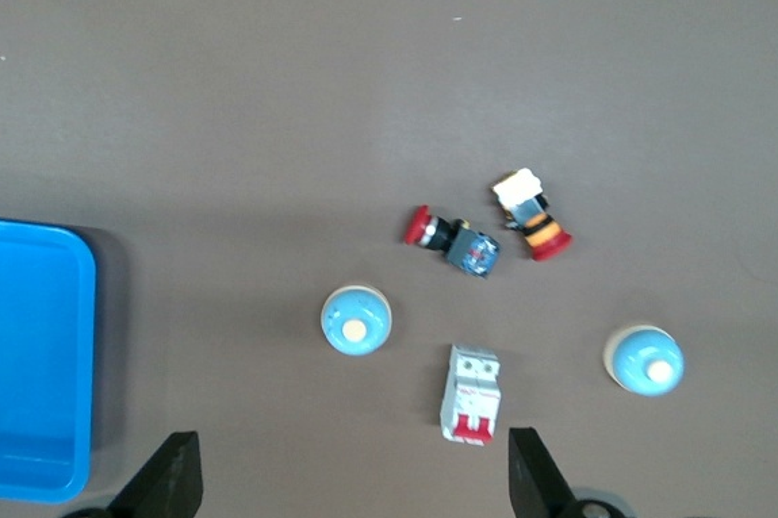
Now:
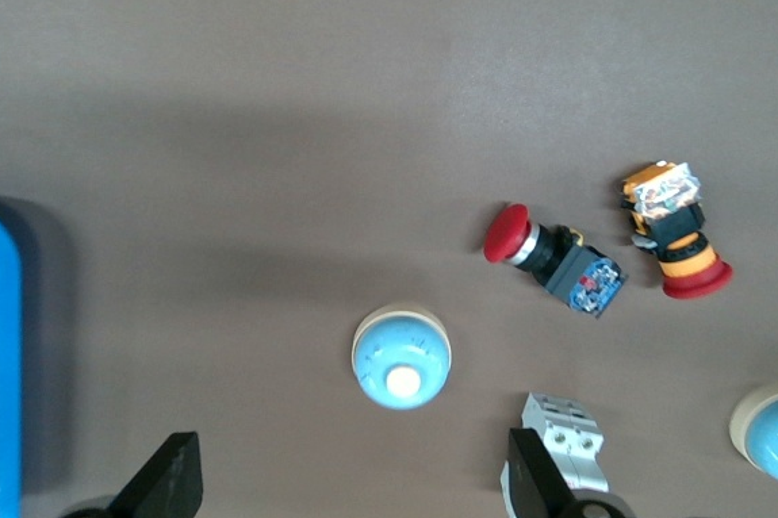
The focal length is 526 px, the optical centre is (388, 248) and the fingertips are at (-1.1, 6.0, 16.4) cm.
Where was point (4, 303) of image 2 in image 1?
[86, 297]
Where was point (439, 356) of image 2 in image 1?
[380, 314]
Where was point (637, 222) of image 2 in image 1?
[505, 211]
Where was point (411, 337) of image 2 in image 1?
[359, 301]
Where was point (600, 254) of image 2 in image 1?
[481, 234]
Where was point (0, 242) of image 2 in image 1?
[85, 254]
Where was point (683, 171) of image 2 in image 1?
[526, 173]
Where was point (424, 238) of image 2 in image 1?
[365, 235]
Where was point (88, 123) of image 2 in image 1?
[140, 174]
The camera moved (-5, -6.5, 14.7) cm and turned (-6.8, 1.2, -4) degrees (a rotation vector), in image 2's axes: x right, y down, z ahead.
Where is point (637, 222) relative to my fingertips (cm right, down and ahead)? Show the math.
Match in image 1: (505, 211)
Lens distortion: small
Corrected for the turn = (505, 211) rotated by (6.8, -1.2, 4) degrees = (500, 156)
Shift in x = 500 − 637 = -137 px
Pixels from centre = 500 − 388 = 112 px
Depth = (focal length × move right − pixels from centre × move ahead) ÷ shift = (526 × (-5) − 112 × 14.7) ÷ (-137) = (-2630 − 1646.4) ÷ (-137) = -4276.4 ÷ (-137) = 31.2 cm
Right of the camera = (x − centre x) × depth ÷ focal length = (637 − 388) × 31.2 ÷ 526 = 14.8 cm
Down from the camera = (y − centre y) × depth ÷ focal length = (222 − 248) × 31.2 ÷ 526 = -1.5 cm
From the fingertips = (right, down, depth) − fingertips = (14.8, -1.5, 31.2) − (-1.1, 6.0, 16.4) = (15.9, -7.5, 14.8) cm
Between the fingers? no
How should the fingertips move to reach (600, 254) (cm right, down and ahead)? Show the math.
Match in image 1: (481, 234)
Lens distortion: small
Corrected for the turn = (481, 234) rotated by (6.8, -1.2, 4) degrees = (473, 177)
Shift in x = 473 − 600 = -127 px
Pixels from centre = 473 − 388 = 85 px
Depth = (focal length × move right − pixels from centre × move ahead) ÷ shift = (526 × (-5) − 85 × 14.7) ÷ (-127) = (-2630 − 1249.5) ÷ (-127) = -3879.5 ÷ (-127) = 30.5 cm
Right of the camera = (x − centre x) × depth ÷ focal length = (600 − 388) × 30.5 ÷ 526 = 12.3 cm
Down from the camera = (y − centre y) × depth ÷ focal length = (254 − 248) × 30.5 ÷ 526 = 0.3 cm
From the fingertips = (right, down, depth) − fingertips = (12.3, 0.3, 30.5) − (-1.1, 6.0, 16.4) = (13.4, -5.7, 14.1) cm
Between the fingers? no
